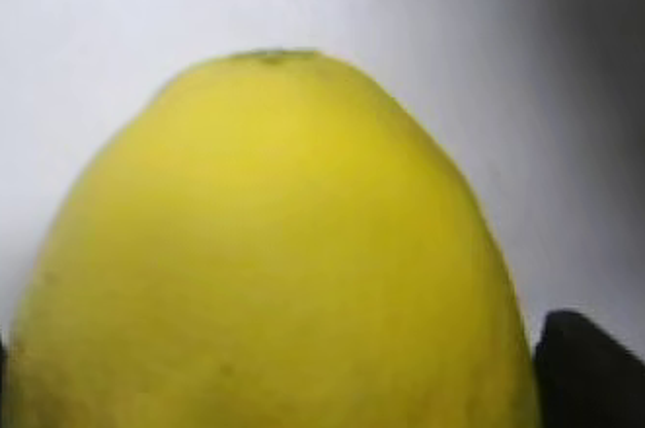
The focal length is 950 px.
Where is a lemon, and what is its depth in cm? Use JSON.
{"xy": [271, 401], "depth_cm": 8.4}
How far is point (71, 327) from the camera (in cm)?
9.2
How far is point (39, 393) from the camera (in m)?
0.094
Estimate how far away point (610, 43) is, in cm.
14.1
